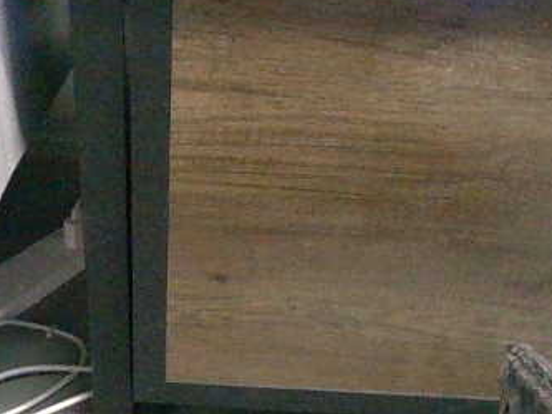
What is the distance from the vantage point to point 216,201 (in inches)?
19.67

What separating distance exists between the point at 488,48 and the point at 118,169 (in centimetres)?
26.5

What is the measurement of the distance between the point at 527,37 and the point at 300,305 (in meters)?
0.261

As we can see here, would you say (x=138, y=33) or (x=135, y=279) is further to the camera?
(x=135, y=279)

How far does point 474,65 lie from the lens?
0.453 m

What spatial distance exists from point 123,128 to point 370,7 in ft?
0.605

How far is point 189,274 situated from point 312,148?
149mm

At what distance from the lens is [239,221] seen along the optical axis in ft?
1.677

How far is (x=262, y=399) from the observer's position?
0.637 m

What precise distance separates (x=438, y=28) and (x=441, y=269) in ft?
0.638

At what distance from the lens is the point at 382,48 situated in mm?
442

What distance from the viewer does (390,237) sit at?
52.4 centimetres

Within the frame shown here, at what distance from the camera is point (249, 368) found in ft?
2.000

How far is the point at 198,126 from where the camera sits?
0.465 m

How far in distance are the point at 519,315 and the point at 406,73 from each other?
0.242 metres

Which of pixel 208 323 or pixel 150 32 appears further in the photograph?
pixel 208 323

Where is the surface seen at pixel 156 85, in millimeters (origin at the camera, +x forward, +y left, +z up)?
(447, 82, 83)

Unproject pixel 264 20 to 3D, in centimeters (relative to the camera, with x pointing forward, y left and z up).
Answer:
(42.9, 0.8, 11.9)

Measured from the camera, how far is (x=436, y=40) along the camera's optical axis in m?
0.443

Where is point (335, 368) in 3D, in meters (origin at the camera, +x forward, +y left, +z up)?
(0.608, -0.052, -0.146)
